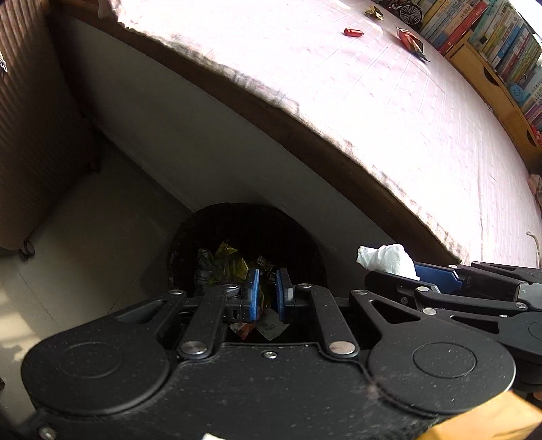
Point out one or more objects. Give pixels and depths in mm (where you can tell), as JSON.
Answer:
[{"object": "toy bicycle", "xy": [408, 10]}, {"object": "tissue wad", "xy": [389, 259], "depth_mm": 165}, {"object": "black round bin", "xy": [243, 212], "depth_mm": 454}]

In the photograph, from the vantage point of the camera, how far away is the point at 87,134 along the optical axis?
0.609 metres

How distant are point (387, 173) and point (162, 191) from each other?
728mm

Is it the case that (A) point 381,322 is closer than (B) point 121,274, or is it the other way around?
(A) point 381,322

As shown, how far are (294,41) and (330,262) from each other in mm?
391

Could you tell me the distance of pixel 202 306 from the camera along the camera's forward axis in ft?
0.274

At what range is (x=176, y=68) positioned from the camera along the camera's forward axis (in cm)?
22.7

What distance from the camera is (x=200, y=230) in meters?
0.434

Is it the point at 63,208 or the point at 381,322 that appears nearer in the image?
the point at 381,322

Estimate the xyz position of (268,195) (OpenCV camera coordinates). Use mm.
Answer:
(-2, -31, 436)

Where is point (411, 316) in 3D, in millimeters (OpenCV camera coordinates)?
(50, 36, 74)

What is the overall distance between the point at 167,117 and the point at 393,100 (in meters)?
0.370

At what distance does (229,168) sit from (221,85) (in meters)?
0.221

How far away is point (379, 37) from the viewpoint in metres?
0.329

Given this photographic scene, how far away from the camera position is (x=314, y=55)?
24.4cm

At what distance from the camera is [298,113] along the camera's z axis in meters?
0.207

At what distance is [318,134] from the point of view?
211 millimetres

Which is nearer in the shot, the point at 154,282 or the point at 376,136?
the point at 376,136
